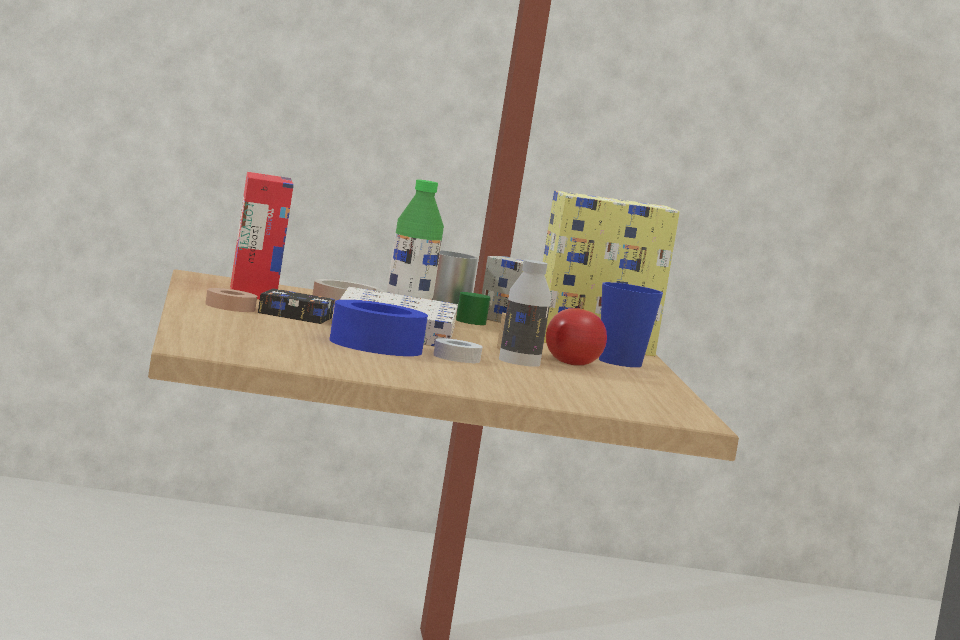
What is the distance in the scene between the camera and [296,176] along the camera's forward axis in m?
6.01

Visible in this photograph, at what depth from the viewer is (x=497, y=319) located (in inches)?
143.68

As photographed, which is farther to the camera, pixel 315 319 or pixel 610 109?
pixel 610 109

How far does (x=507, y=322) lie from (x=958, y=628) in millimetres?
1782

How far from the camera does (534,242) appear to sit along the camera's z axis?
608.4 cm

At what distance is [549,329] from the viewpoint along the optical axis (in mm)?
3323

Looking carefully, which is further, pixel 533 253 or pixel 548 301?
pixel 533 253

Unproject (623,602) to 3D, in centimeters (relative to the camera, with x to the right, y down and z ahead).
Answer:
(31.5, 62.1, 575.4)

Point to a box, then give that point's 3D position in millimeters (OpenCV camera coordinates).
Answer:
(606, 251), at (170, -92, 3511)

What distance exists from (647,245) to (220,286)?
0.58 meters

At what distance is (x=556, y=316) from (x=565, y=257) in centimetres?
19.0

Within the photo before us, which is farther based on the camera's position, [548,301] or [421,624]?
[421,624]

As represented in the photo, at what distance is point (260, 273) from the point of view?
11.421 feet

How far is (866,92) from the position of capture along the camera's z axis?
6114 millimetres

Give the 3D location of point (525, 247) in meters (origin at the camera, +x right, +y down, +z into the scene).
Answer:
(0.106, -0.169, 6.084)

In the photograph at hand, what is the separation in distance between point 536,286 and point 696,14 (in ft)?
9.52

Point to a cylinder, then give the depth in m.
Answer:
(473, 308), 3.580 m

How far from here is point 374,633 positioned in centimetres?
513.9

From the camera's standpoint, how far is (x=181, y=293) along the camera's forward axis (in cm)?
342.6
